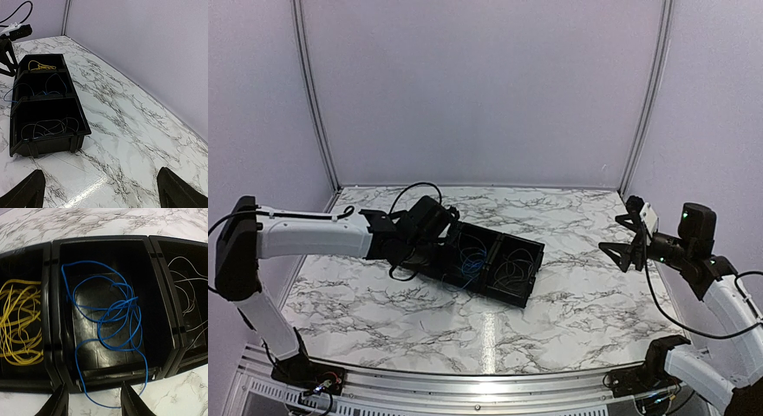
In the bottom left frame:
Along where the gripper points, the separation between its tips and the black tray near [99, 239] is 5 inches.
